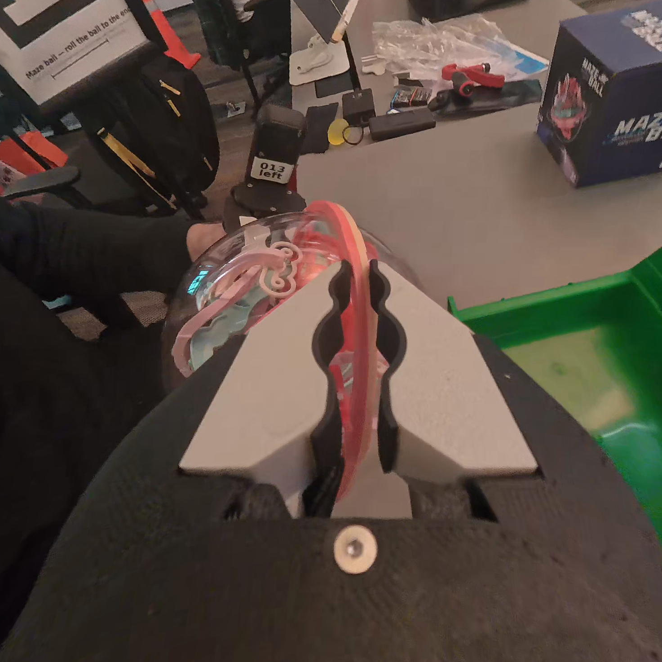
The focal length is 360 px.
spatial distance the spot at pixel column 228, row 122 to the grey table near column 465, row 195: 237cm
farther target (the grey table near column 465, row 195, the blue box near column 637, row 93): the grey table
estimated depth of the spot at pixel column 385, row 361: 16cm
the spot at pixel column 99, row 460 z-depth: 37cm
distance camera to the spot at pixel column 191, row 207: 92cm
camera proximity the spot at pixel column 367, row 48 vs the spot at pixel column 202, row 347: the spot at pixel column 202, row 347
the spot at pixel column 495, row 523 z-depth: 5cm
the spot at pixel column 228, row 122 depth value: 238cm
